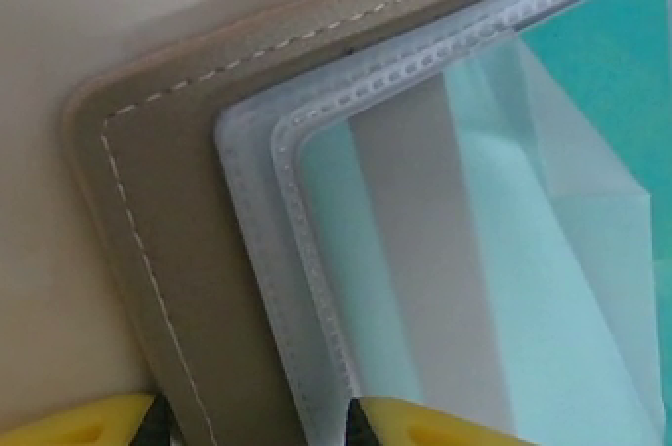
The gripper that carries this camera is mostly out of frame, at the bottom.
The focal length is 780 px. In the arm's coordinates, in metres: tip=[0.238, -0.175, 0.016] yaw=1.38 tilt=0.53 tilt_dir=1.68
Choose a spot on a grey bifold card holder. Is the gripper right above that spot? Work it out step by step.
Grey bifold card holder: pixel (544, 180)
Where the gripper would land: (249, 421)
Error right in the picture ≈ 0.038 m
Error up in the picture ≈ 0.028 m
Picture right, in the arm's axes = (cos(yaw), sin(yaw)) = (cos(1.38), sin(1.38)) = (0.190, 0.982)
Picture up, in the arm's axes = (-sin(yaw), cos(yaw)) = (-0.982, 0.190)
Move = error right * picture right + error up * picture up = 0.038 * (0.190, 0.982) + 0.028 * (-0.982, 0.190) = (-0.020, 0.043) m
Goal = tip + move = (0.238, -0.175) + (-0.020, 0.043) = (0.218, -0.132) m
Length of the move = sqrt((-0.020)^2 + 0.043^2) = 0.047 m
Lined up (within 0.02 m)? 0.047 >= 0.02, so no
